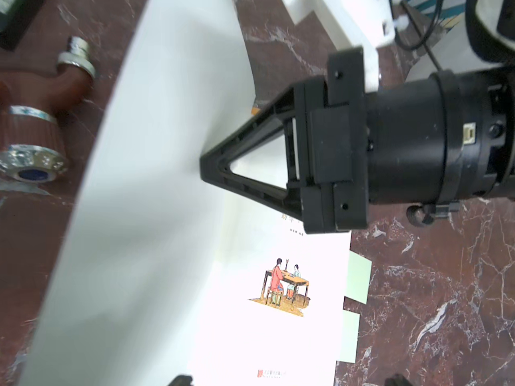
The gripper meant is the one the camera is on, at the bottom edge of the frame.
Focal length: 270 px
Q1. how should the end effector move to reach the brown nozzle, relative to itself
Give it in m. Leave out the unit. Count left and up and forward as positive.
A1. 0.161, 0.062, 0.110

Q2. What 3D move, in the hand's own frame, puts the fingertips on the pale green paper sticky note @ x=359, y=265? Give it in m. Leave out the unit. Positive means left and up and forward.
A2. -0.089, -0.097, 0.220

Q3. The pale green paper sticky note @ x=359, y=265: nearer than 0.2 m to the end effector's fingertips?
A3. no

